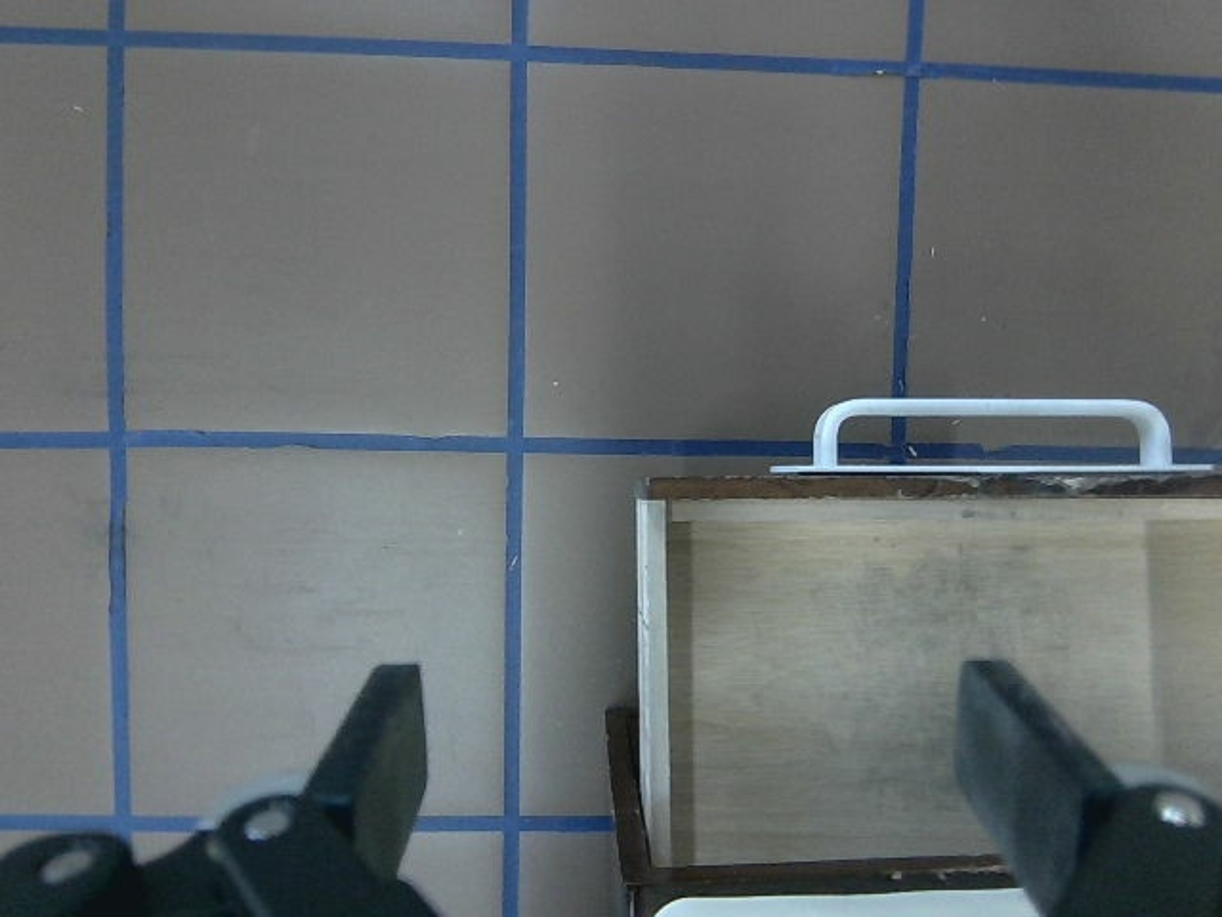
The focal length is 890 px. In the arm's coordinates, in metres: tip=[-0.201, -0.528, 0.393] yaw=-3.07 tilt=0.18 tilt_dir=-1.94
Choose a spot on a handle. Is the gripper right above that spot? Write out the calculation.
Handle: pixel (1142, 415)
Spot straight below the gripper: (610, 493)
Error right in the image ≈ 0.242 m
Error up in the image ≈ 0.043 m
Image right, in the arm's axes = (cos(yaw), sin(yaw)) = (cos(-3.07), sin(-3.07)) = (-0.997, -0.072)
Image up, in the arm's axes = (-sin(yaw), cos(yaw)) = (0.072, -0.997)
Move = error right × image right + error up × image up = 0.242 × (-0.997, -0.072) + 0.043 × (0.072, -0.997) = (-0.238, -0.060) m
Goal = tip + move = (-0.201, -0.528) + (-0.238, -0.060) = (-0.439, -0.588) m
Distance to move = √((-0.238)² + (-0.060)²) = 0.245 m
Lined up (within 0.02 m)? 0.245 ≥ 0.02, so no
